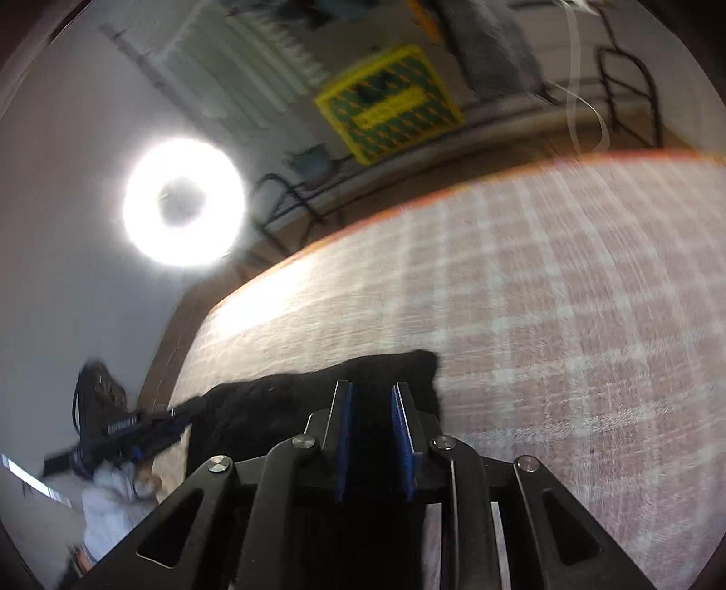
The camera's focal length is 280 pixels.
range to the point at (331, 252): 388 mm
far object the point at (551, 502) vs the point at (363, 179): The point at (363, 179)
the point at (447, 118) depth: 617 mm
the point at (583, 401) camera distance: 120 mm
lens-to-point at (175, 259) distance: 541 mm
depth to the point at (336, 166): 906 mm
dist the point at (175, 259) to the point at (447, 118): 801 mm
